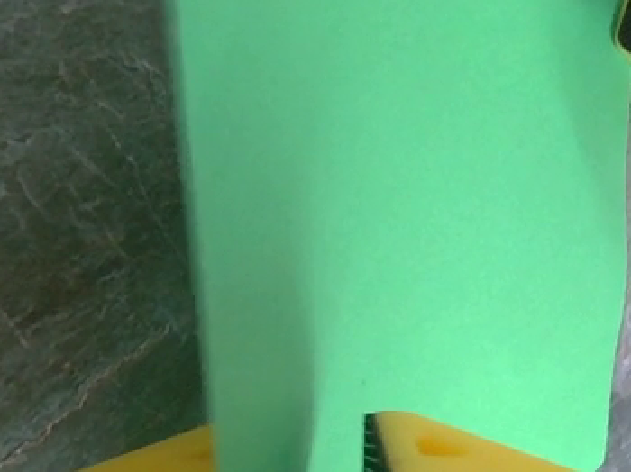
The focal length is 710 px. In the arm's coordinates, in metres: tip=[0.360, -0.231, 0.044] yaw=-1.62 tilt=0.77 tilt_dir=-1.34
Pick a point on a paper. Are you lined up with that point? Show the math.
Paper: pixel (415, 108)
Spot straight below the gripper: (198, 362)
Error right in the picture ≈ 0.051 m
Error up in the picture ≈ 0.036 m
Picture right, in the arm's axes = (cos(yaw), sin(yaw)) = (cos(-1.62), sin(-1.62)) = (-0.049, -0.999)
Picture up, in the arm's axes = (-sin(yaw), cos(yaw)) = (0.999, -0.049)
Move = error right × picture right + error up × picture up = 0.051 × (-0.049, -0.999) + 0.036 × (0.999, -0.049) = (0.033, -0.053) m
Target = tip + move = (0.360, -0.231) + (0.033, -0.053) = (0.393, -0.284) m
Distance to move = √(0.033² + (-0.053)²) = 0.062 m
Lined up (within 0.02 m)? 0.062 ≥ 0.02, so no
